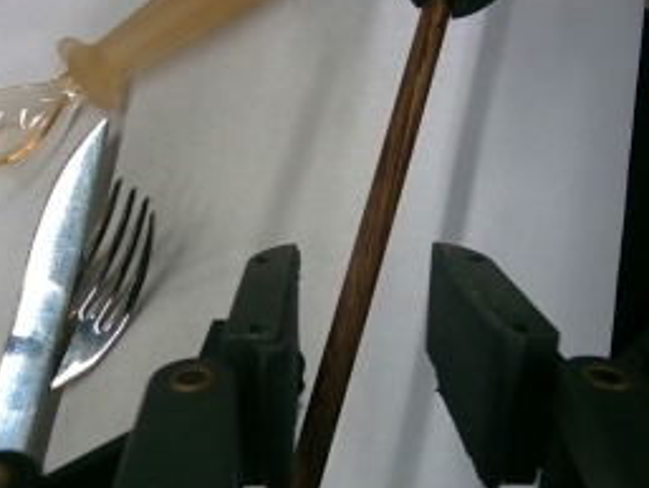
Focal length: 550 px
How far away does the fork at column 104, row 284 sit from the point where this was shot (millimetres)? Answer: Around 161 millimetres.
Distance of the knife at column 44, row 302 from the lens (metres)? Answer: I'd estimate 0.157 metres.
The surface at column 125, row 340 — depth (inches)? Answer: I'd estimate 6.2 inches.
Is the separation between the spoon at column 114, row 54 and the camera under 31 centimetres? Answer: yes
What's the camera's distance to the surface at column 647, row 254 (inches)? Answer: The surface at column 647, row 254 sits about 8.6 inches away.
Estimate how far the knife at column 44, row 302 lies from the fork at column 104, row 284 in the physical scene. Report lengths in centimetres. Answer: I get 1.7 centimetres.
